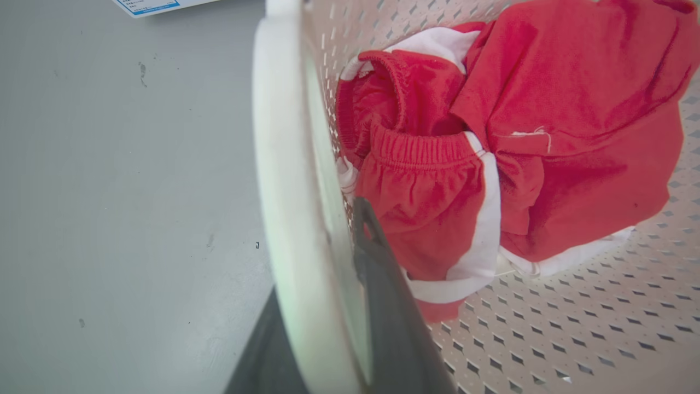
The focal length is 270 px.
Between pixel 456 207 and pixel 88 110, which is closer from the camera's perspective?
pixel 456 207

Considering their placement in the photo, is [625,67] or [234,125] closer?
[625,67]

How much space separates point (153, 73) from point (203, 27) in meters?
0.105

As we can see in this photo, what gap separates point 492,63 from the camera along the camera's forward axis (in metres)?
0.206

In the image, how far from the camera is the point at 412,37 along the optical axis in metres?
0.232

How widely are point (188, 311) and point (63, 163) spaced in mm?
307

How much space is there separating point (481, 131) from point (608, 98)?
0.115 m

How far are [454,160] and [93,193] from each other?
52.2 cm

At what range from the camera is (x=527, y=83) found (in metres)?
0.206

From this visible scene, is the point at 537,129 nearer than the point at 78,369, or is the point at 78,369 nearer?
the point at 537,129

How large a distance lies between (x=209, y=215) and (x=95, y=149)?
0.211m

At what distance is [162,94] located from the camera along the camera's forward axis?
0.408 metres

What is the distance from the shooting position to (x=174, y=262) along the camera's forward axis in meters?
0.407

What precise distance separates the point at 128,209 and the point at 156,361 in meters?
0.244

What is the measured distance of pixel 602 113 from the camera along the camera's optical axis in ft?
0.667

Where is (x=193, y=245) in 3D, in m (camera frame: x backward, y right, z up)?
(-0.408, -0.239, -0.087)

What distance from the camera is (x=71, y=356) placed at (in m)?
0.398

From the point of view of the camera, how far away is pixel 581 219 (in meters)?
0.205

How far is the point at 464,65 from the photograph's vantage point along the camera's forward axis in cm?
21.2

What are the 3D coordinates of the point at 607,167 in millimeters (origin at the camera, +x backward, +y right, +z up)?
(-202, 203, 17)

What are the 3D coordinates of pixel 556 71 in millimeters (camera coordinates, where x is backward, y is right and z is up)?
(-207, 165, 94)
